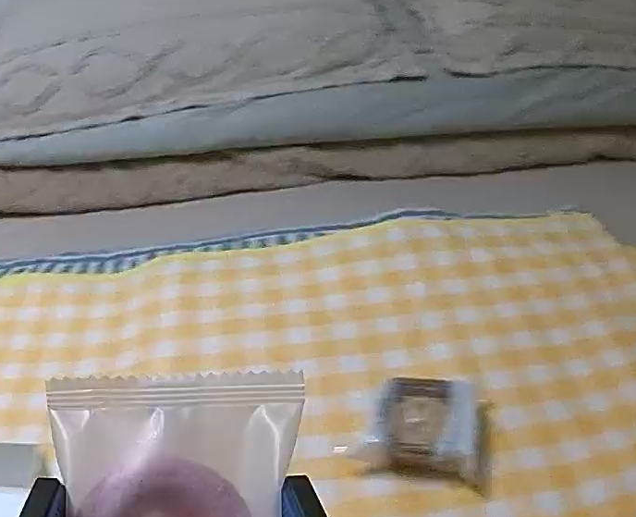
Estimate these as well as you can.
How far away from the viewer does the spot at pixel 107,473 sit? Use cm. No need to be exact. 11 cm
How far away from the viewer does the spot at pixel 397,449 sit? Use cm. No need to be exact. 36 cm
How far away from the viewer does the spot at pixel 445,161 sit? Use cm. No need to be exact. 77 cm
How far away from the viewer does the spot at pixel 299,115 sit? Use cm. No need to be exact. 76 cm
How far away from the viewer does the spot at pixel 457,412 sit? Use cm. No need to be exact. 38 cm
